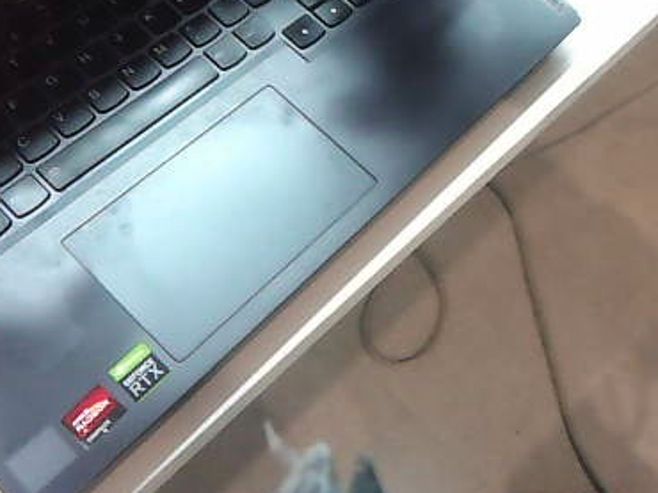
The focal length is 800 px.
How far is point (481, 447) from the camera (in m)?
1.09
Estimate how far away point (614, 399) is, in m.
1.16
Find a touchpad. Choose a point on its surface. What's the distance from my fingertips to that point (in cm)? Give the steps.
Where the fingertips would meet: pixel (338, 486), depth ≈ 9.5 cm
Touchpad: pixel (216, 214), depth ≈ 36.6 cm
Ahead = object depth − fingertip depth = 36.6 − 9.5 = 27.1 cm
Right of the fingertips ≈ -8.2 cm
Down from the fingertips ≈ -1.4 cm
Total distance = √(ahead² + right² + down²) = √(27.1² + (-8.2)² + (-1.4)²) = 28.3 cm
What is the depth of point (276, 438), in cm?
105.7
